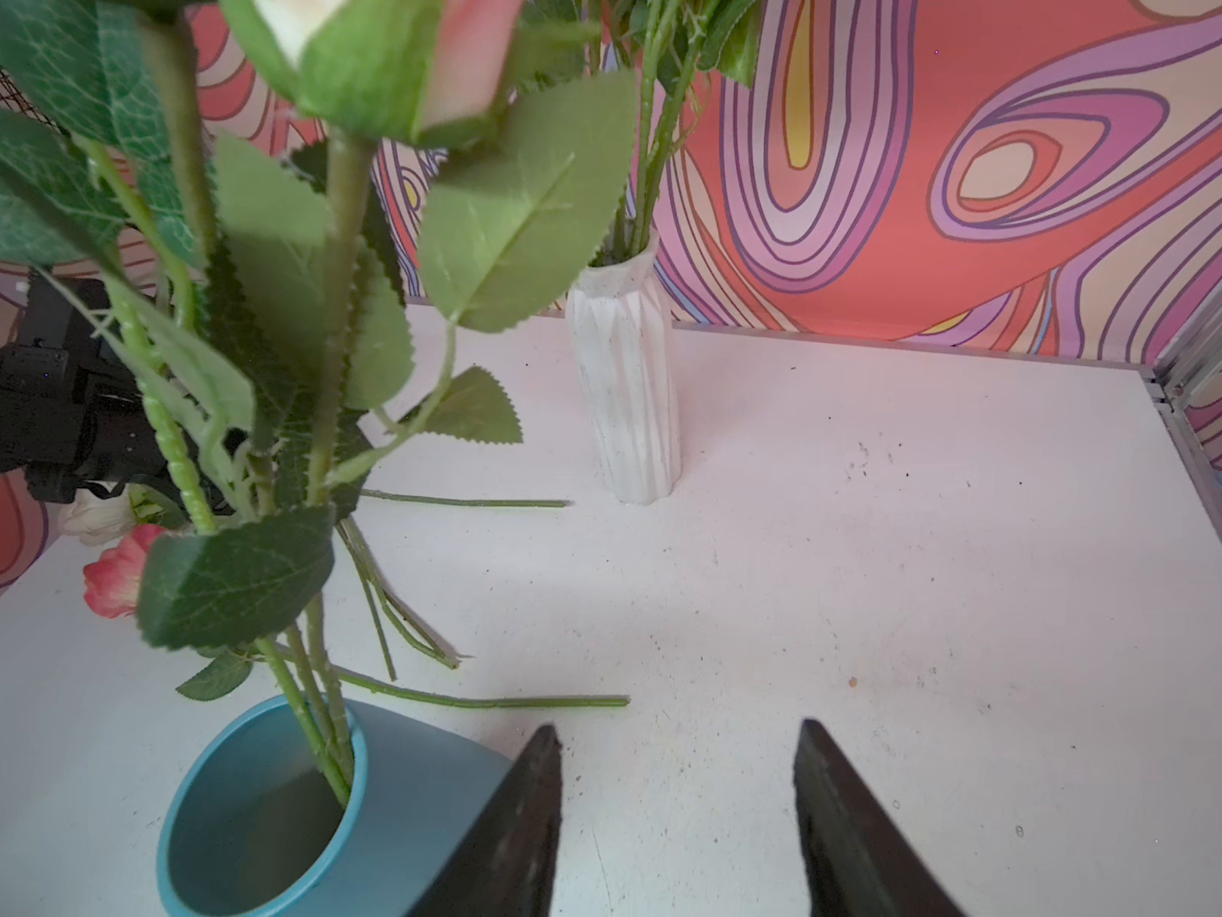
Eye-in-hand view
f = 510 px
To get the pink rose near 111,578 over to the faceted white vase near 619,322, would it have to go right or left in the image?
Answer: right
On the screen, to get to the pink rose, which vertical direction does the faceted white vase near 619,322 need to take?
Answer: down
For the faceted white vase near 619,322 to end up at the blue vase near 222,873, does it shift right or left?
Answer: left
Is the faceted white vase near 619,322 broader than 10 centimetres? True or false?
Answer: False.
